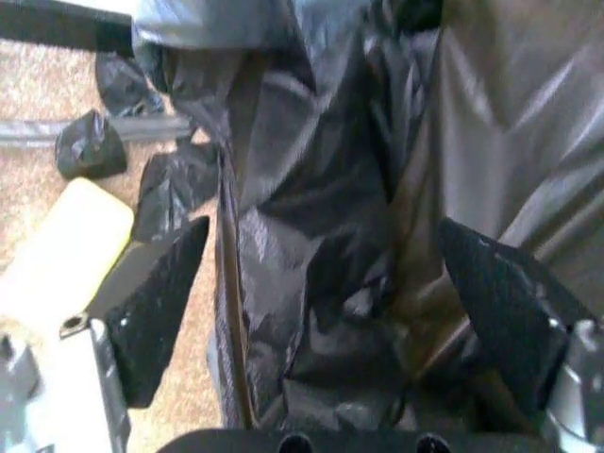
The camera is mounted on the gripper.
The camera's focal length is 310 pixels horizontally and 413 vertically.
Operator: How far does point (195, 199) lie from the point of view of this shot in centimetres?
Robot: 37.2 cm
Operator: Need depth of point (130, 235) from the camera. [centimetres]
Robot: 33.0 cm
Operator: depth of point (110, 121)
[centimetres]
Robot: 34.2 cm
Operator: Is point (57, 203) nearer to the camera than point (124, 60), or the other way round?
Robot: point (57, 203)
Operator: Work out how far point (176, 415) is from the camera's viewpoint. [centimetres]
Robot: 31.8 cm
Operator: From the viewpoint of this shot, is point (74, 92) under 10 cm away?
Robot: no
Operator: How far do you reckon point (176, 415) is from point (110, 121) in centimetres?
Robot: 25.3 cm
